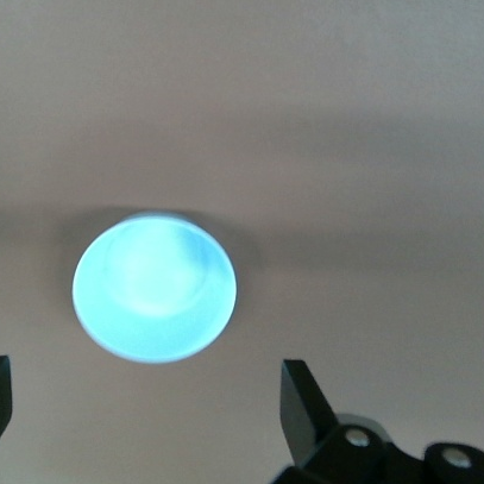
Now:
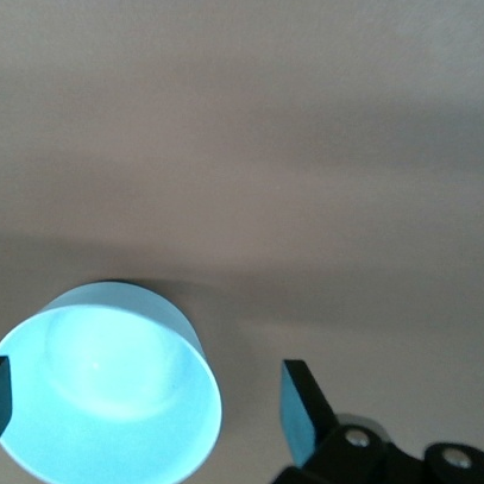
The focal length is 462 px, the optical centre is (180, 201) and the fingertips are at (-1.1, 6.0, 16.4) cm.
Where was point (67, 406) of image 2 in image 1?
[118, 307]
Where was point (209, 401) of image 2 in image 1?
[224, 290]
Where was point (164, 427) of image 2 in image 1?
[189, 318]
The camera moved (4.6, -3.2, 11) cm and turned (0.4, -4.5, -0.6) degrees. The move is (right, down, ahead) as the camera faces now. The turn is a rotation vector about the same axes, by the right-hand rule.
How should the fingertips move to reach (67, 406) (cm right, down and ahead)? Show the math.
Match in image 1: (118, 307)
Lens distortion: small
With the camera's turn undone = (118, 307) rotated by (-0.4, 4.5, 0.6) degrees = (153, 309)
Parallax in y = 309 - 406 = -97 px
Pixels from centre = 309 - 201 = 108 px
Depth = (focal length * move down - pixels from centre * move ahead) / parallax = (462 * (-3.2) - 108 * 11) / (-97) = (-1478.4 - 1188) / (-97) = -2666.4 / (-97) = 27.5 cm
Right of the camera = (x - centre x) * depth / focal length = (67 - 180) * 27.5 / 462 = -6.7 cm
Down from the camera = (y - centre y) * depth / focal length = (406 - 201) * 27.5 / 462 = 12.2 cm
Offset = (right, down, depth) - fingertips = (-6.7, 12.2, 27.5) - (-1.1, 6.0, 16.4) = (-5.6, 6.2, 11.1) cm
Between the fingers? no
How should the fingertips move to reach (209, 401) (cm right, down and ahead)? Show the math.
Match in image 1: (224, 290)
Lens distortion: small
With the camera's turn undone = (224, 290) rotated by (-0.4, 4.5, 0.6) degrees = (260, 295)
Parallax in y = 295 - 401 = -106 px
Pixels from centre = 295 - 201 = 94 px
Depth = (focal length * move down - pixels from centre * move ahead) / parallax = (462 * (-3.2) - 94 * 11) / (-106) = (-1478.4 - 1034) / (-106) = -2512.4 / (-106) = 23.7 cm
Right of the camera = (x - centre x) * depth / focal length = (209 - 180) * 23.7 / 462 = 1.5 cm
Down from the camera = (y - centre y) * depth / focal length = (401 - 201) * 23.7 / 462 = 10.3 cm
Offset = (right, down, depth) - fingertips = (1.5, 10.3, 23.7) - (-1.1, 6.0, 16.4) = (2.6, 4.3, 7.3) cm
Between the fingers? no
